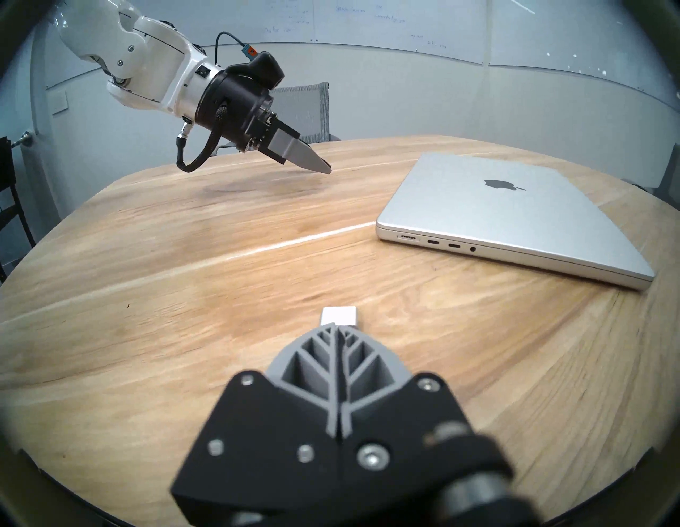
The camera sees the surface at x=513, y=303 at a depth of 14.3 cm.
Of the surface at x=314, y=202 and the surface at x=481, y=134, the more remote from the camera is the surface at x=481, y=134.
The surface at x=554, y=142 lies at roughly 190.5 cm from the camera.
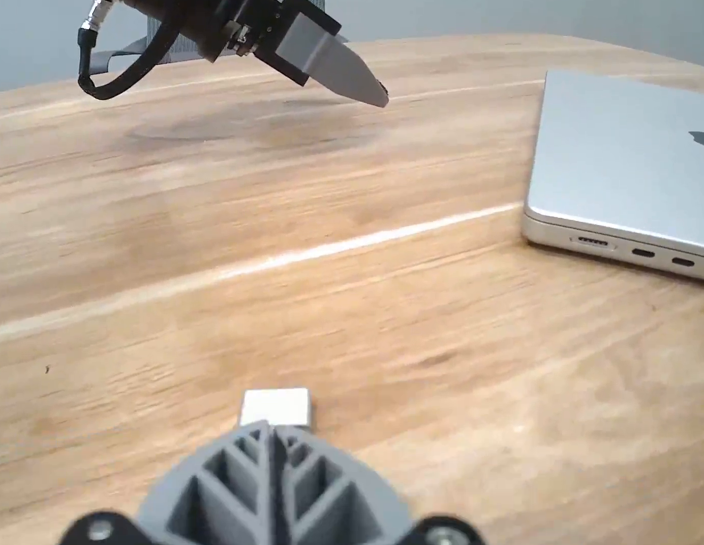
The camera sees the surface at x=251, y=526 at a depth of 7.5 cm.
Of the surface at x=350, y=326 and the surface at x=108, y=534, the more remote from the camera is the surface at x=350, y=326.
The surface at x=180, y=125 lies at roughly 35.3 cm from the camera.
